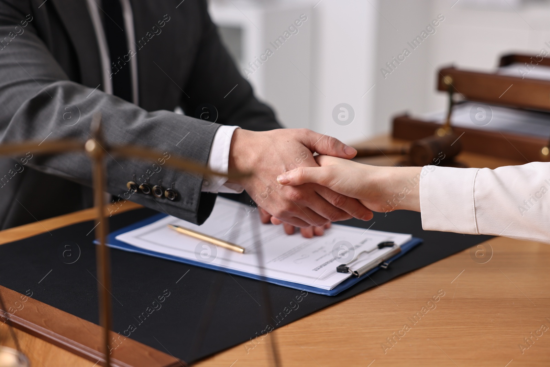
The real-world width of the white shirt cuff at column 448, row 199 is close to 6.2 centimetres.
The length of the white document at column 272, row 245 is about 34.6 centimetres.
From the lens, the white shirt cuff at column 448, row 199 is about 90.2 centimetres away.
